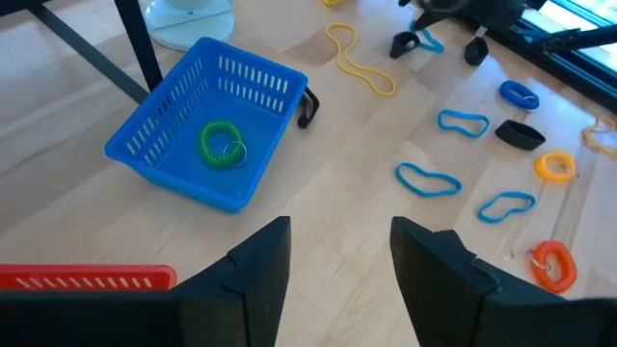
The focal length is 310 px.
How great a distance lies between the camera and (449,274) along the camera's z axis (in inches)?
2.70

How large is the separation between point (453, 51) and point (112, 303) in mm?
545

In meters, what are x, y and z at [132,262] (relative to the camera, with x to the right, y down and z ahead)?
(-0.141, 0.068, 0.244)

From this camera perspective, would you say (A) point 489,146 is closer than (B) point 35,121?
No

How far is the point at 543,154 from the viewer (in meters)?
0.399

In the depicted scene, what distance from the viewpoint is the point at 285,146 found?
32.9 centimetres

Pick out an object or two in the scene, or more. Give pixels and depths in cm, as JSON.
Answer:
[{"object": "blue basket", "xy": [207, 135], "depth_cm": 30.6}]

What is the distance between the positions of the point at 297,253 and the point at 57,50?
33.4cm

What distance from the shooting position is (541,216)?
0.350 metres

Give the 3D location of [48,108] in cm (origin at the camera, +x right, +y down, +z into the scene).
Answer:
(-25.2, -6.5, 29.6)

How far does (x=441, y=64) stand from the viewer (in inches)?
17.92

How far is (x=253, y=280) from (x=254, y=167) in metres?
0.249

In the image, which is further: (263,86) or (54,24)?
(54,24)

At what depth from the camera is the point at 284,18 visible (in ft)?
1.427

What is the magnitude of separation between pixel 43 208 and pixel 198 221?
0.121 m

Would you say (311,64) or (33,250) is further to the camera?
(311,64)

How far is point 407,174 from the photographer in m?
0.341

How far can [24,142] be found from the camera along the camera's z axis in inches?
10.85
